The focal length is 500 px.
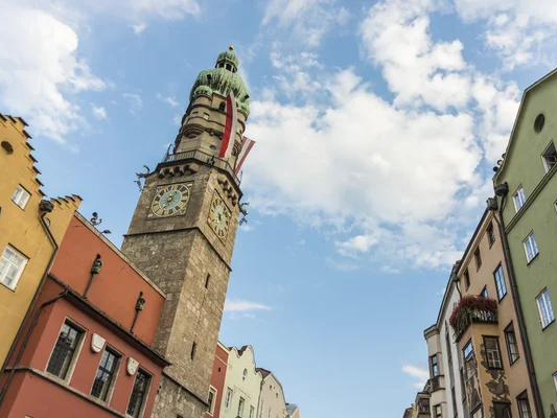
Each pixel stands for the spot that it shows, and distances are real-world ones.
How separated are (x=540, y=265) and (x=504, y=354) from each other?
193 inches

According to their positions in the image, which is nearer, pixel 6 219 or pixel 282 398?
pixel 6 219

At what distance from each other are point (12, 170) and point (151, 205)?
1590 cm

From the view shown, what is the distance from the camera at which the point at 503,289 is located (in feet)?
77.3

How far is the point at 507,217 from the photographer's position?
24.0m

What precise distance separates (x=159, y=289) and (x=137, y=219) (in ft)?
23.6

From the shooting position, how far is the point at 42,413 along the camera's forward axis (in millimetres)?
17510

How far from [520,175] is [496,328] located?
7316mm

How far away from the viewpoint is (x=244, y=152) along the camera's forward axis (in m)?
41.6

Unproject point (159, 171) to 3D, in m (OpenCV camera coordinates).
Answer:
(-8.78, -2.74, 36.99)

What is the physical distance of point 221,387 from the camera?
112 ft

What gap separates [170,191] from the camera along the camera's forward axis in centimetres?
3522

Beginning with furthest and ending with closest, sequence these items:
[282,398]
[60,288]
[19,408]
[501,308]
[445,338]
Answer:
[282,398]
[445,338]
[501,308]
[60,288]
[19,408]

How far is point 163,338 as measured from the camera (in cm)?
2721

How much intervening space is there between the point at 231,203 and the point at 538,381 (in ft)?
80.4

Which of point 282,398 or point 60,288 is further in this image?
point 282,398

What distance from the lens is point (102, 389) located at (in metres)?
21.0

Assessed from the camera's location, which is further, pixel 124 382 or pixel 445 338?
pixel 445 338

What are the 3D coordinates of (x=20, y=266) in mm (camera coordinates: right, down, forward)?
(-9681, 2175, 18930)

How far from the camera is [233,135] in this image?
1540 inches

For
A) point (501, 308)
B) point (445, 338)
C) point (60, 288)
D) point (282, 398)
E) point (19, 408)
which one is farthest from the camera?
point (282, 398)

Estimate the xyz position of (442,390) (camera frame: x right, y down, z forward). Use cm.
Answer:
(1026, 1134, 3104)

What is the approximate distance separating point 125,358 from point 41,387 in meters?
4.98
